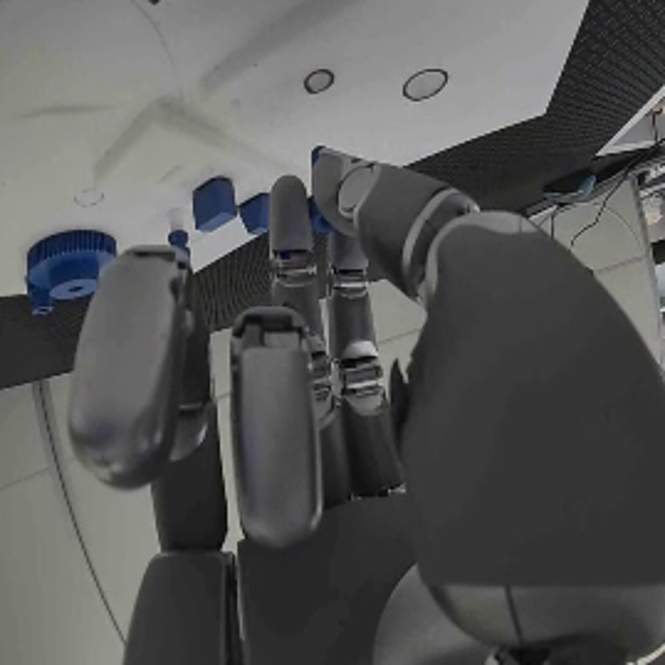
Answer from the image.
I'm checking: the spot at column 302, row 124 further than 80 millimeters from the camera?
Yes

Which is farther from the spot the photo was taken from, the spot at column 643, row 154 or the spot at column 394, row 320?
Farther: the spot at column 394, row 320

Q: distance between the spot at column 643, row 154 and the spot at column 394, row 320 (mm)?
Approximately 1172 millimeters.

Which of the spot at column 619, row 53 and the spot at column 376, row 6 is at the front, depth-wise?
Closer: the spot at column 376, row 6

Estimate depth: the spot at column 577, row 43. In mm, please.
That's 117 millimeters.

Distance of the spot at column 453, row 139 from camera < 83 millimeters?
No

